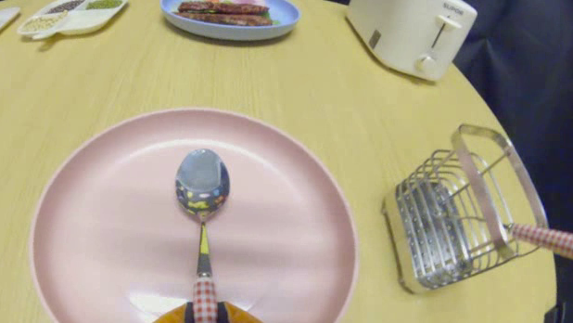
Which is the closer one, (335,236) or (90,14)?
(335,236)

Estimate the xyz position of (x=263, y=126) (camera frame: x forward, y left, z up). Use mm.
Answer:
(222, 16, 30)

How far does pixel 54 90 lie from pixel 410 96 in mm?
436

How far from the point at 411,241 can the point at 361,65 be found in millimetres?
294

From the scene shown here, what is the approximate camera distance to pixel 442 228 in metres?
0.19

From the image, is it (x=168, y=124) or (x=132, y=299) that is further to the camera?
(x=168, y=124)

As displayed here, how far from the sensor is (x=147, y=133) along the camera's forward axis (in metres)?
0.20

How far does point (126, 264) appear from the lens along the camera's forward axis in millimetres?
150

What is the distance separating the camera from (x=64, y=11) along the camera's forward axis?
0.981ft

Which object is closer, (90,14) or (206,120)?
(206,120)

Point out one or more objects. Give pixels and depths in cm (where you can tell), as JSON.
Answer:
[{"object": "spoon", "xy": [204, 185], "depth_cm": 18.0}, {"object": "fork", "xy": [562, 246]}, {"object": "pink plate", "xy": [93, 226], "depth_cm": 15.7}, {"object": "wire cutlery holder", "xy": [449, 217]}]

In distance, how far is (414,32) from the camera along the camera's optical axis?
0.35 meters

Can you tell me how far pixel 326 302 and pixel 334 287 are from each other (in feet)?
0.04

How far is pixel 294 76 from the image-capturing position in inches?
13.08

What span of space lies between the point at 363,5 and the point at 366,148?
0.33 metres

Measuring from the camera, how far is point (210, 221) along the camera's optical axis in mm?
187

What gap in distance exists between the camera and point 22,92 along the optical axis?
213mm

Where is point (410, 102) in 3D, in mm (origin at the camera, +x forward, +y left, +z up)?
(374, -172, 91)
